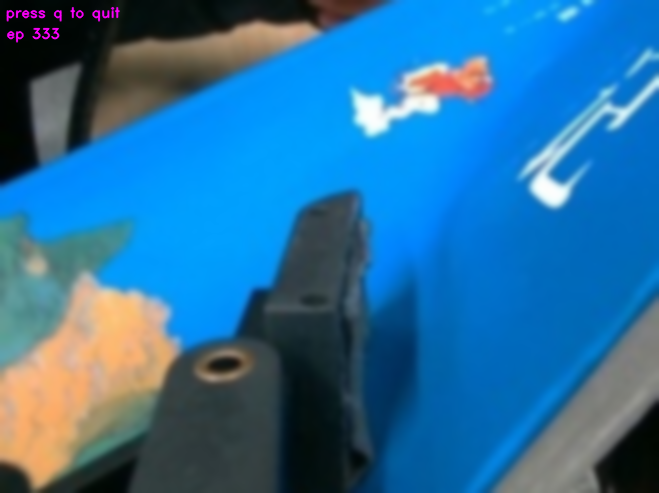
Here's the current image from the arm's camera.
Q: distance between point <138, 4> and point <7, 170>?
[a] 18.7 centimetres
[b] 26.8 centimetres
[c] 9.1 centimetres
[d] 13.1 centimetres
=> [a]
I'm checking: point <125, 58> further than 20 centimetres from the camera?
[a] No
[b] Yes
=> [b]
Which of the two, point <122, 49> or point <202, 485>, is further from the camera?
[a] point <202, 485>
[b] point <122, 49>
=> [b]
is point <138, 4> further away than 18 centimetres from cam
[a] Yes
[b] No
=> [a]
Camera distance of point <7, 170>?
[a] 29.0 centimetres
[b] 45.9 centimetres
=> [b]
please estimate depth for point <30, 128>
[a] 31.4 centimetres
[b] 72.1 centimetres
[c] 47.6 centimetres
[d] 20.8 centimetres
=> [c]
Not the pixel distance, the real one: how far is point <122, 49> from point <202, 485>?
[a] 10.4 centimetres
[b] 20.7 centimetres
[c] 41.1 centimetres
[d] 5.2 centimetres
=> [c]
